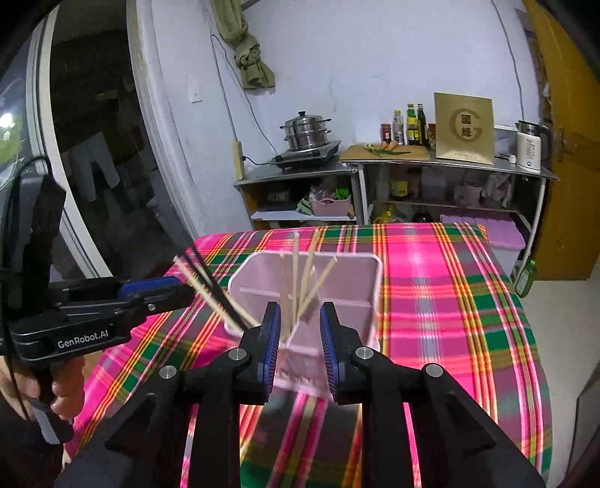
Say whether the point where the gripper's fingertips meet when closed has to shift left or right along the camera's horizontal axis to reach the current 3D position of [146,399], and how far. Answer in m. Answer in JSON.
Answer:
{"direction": "left", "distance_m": 0.050}

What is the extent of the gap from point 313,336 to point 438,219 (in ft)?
4.575

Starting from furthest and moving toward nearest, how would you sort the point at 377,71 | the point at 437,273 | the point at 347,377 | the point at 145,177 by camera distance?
the point at 145,177 → the point at 377,71 → the point at 437,273 → the point at 347,377

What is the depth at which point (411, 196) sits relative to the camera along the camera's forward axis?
4.200 ft

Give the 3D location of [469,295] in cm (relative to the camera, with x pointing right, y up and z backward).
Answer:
(27.2, -6.9, -28.9)

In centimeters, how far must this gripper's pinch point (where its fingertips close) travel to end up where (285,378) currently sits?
16.5

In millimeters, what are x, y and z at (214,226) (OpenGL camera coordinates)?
(-477, 146, -1244)

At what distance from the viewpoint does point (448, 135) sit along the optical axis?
75.9 cm

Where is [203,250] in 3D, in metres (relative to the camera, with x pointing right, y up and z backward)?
(-0.267, 0.004, -0.611)

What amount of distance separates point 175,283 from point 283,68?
5.354ft

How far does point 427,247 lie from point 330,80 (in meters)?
1.311

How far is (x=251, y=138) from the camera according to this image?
4.533 ft

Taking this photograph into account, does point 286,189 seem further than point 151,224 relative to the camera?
No

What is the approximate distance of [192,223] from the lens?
1.209 m

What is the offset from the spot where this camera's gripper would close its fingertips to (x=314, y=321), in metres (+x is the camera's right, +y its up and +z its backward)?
(0.015, -0.032, -0.093)

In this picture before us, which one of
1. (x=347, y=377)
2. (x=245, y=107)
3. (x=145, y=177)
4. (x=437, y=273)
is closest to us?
(x=347, y=377)

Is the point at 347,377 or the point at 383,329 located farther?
the point at 383,329

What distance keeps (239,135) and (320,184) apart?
0.609m

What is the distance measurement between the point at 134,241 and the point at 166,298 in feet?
9.802

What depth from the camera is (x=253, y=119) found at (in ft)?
4.479

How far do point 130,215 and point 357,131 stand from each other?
8.796 ft

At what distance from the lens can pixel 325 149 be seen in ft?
3.684

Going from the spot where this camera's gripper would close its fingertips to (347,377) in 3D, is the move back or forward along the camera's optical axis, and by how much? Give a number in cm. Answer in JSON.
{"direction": "back", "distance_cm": 5.8}

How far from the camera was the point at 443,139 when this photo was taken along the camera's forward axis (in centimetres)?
78.7

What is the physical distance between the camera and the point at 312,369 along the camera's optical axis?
20.0 cm

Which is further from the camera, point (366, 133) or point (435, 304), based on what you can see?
point (366, 133)

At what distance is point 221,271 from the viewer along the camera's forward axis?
502 mm
